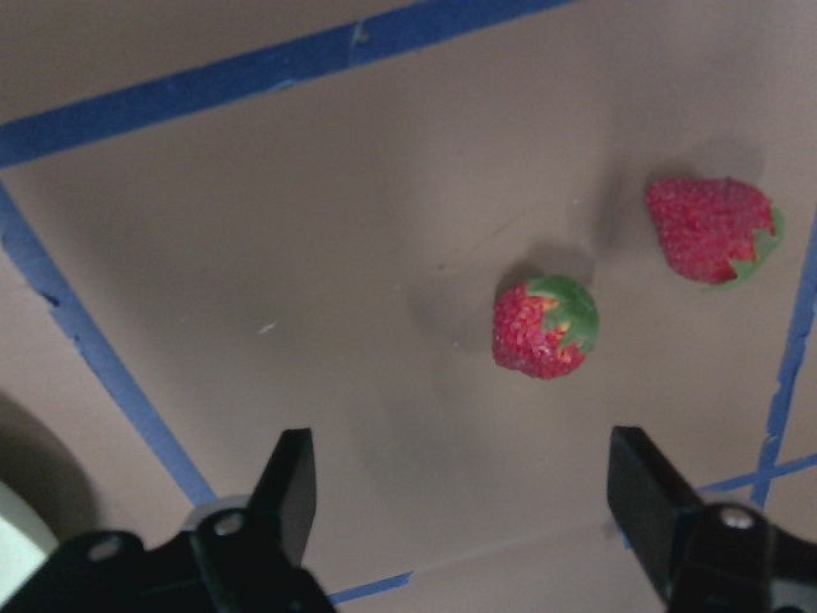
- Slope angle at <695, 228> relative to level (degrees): 54
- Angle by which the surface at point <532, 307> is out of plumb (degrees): 30
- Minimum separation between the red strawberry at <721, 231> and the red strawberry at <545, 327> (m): 0.025
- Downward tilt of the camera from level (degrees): 53
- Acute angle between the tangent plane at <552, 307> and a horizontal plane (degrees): 51
